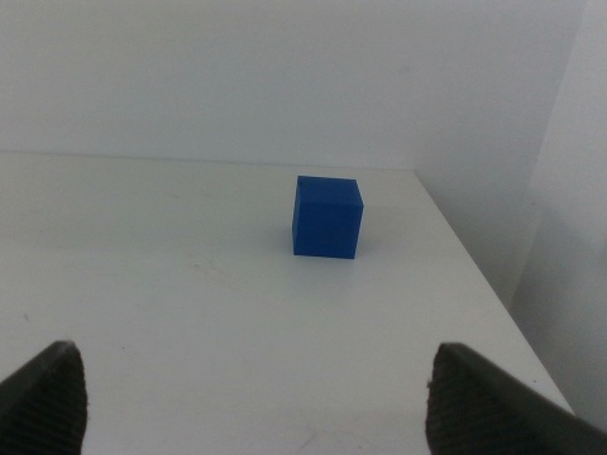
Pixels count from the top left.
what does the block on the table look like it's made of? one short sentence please it looks like smooth plastic, though it could be painted wood.
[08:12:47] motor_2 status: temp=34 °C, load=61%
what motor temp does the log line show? 34 °C
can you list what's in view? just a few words blue cube, white table, pale walls, dark gripper fingers
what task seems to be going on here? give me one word grasping
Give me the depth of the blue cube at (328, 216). Maybe 45.1 cm.
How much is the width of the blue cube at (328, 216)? Just about 5.2 cm.
